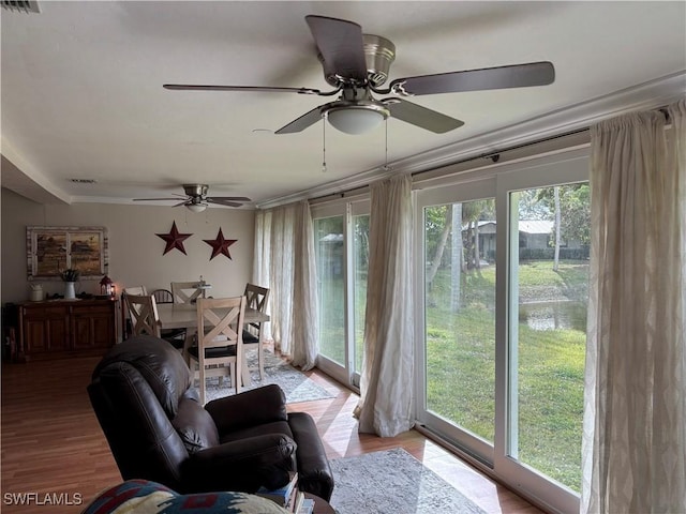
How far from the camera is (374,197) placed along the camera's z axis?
4.22m

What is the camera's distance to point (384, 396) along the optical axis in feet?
12.6

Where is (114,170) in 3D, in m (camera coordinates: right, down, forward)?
(-2.15, -0.81, 4.41)

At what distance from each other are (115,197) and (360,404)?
16.2ft

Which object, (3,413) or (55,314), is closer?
(3,413)

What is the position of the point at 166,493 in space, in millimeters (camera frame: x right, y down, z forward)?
(-389, 522, 1035)

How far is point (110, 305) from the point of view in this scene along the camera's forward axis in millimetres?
6625

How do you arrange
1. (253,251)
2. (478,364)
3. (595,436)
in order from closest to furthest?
1. (595,436)
2. (478,364)
3. (253,251)

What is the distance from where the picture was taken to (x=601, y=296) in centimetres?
223

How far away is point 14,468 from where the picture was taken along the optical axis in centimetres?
326

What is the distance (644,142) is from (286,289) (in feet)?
16.8

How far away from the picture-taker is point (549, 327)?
2.81 meters

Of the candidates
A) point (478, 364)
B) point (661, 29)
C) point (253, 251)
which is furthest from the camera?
point (253, 251)

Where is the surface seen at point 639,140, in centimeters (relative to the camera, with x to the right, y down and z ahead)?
(131, -51, 207)

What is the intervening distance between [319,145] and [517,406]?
7.30 ft

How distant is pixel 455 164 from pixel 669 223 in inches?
65.9

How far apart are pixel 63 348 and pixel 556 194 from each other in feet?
21.3

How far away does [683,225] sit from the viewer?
1.94m

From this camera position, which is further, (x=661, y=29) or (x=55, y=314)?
(x=55, y=314)

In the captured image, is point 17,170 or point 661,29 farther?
point 17,170

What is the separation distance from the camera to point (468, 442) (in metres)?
3.45

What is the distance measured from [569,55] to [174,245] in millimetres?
6710

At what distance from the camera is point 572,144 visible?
2.52 meters
